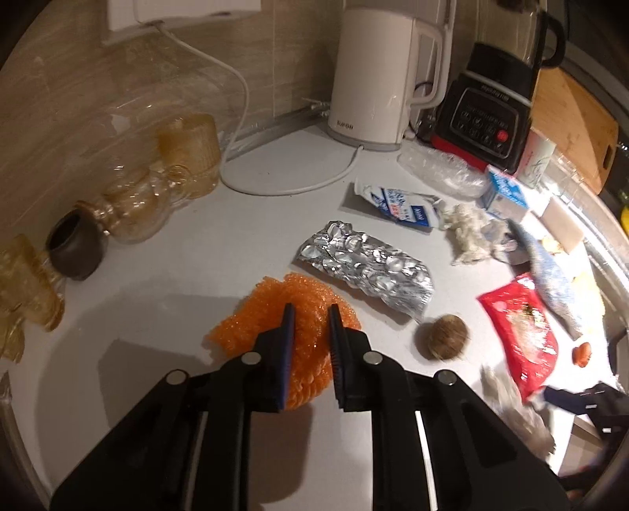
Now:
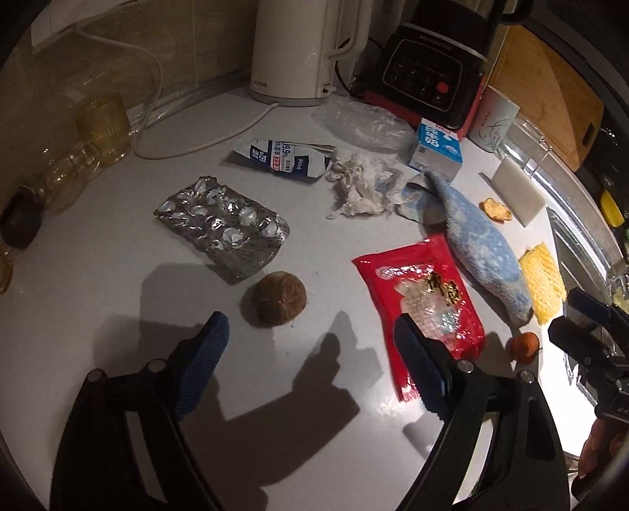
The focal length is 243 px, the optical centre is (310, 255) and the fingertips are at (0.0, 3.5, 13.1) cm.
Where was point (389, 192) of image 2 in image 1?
[495, 241]
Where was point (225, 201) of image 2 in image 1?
[367, 249]
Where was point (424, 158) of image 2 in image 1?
[500, 205]
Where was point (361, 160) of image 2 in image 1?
[466, 211]
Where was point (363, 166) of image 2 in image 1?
[470, 218]
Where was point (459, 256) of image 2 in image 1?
[539, 288]
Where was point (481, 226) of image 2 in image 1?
[551, 263]
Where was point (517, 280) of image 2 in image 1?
[575, 302]
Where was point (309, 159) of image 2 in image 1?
[425, 210]
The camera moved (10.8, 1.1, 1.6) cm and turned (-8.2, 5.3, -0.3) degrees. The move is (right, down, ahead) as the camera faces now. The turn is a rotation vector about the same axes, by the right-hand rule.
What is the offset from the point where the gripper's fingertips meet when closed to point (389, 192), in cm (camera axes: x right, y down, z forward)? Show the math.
In image 1: (495, 241)
Lens distortion: too large to triangulate
Estimated depth ≈ 20.1 cm
Right of the camera ≈ 7.0 cm
Down from the camera ≈ -5.5 cm
From the fingertips = (right, down, depth) - fingertips = (7.0, -5.5, 20.1) - (0.0, 3.5, 13.1) = (7.0, -9.0, 7.0) cm
Is that point where the fingertips would close? no
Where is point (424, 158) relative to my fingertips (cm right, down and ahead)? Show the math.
In image 1: (500, 205)
Lens distortion: too large to triangulate
Estimated depth ≈ 26.1 cm
Right of the camera ≈ 14.2 cm
Down from the camera ≈ -12.1 cm
From the fingertips = (right, down, depth) - fingertips = (14.2, -12.1, 26.1) - (0.0, 3.5, 13.1) = (14.2, -15.6, 13.0) cm
Is that point where the fingertips would close? no
